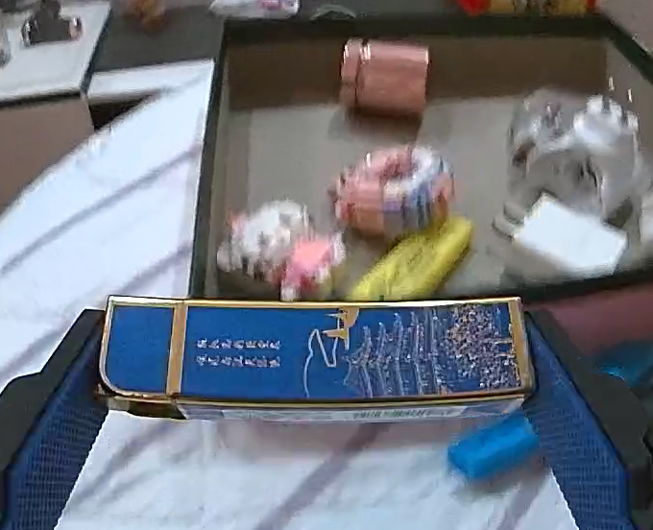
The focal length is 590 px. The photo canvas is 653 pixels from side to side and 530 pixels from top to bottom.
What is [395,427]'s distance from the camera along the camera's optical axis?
0.224 m

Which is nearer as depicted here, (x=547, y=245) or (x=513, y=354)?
(x=513, y=354)

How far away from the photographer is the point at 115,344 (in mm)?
100

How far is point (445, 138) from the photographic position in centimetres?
34.5

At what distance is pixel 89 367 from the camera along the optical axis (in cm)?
9.6

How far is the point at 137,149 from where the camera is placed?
0.343 meters

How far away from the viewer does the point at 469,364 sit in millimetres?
102

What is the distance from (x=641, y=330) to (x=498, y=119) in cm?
18.2

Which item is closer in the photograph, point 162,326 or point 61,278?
point 162,326

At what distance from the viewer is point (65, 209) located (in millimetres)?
304

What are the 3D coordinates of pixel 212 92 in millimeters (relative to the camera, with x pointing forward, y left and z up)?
(288, 58, 87)

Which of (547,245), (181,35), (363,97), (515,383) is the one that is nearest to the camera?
(515,383)

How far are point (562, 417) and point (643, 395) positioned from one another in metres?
0.159

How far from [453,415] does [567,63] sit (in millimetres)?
344

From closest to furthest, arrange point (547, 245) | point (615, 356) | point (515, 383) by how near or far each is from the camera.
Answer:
point (515, 383) → point (615, 356) → point (547, 245)

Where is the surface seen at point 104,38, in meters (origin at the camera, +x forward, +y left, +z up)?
(1.087, 0.459, 0.451)

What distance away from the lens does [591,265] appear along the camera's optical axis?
0.245 m

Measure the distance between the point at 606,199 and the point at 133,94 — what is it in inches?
34.78

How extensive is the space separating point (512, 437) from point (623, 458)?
137 millimetres

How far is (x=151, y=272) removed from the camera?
0.276 metres

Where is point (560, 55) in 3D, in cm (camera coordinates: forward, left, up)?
(36.9, -16.4, 14.0)

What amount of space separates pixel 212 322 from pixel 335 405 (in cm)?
2.6

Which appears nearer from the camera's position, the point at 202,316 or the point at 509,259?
the point at 202,316
